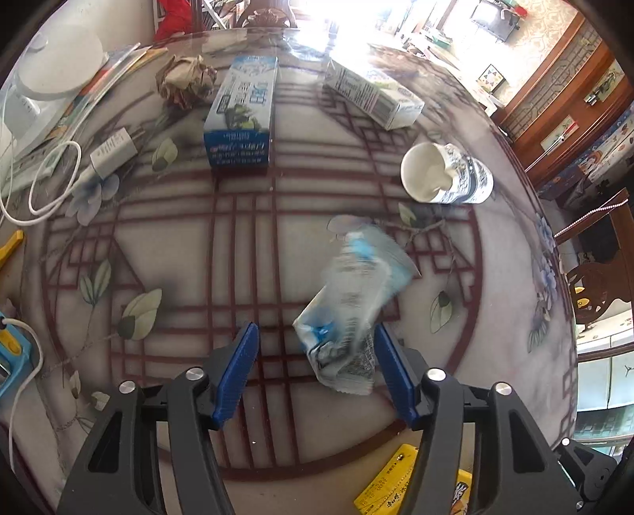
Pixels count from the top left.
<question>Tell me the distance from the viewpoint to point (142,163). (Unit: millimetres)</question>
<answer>About 157 mm.</answer>
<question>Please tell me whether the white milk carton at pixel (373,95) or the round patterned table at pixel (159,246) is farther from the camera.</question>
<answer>The white milk carton.</answer>
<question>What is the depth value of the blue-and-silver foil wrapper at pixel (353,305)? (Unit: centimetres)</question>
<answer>About 11.2 cm.</answer>
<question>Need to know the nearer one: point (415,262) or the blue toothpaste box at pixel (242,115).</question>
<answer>The blue toothpaste box at pixel (242,115).</answer>
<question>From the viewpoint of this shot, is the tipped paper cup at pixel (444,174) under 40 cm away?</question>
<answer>Yes.</answer>
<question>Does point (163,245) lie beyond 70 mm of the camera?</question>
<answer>Yes.</answer>
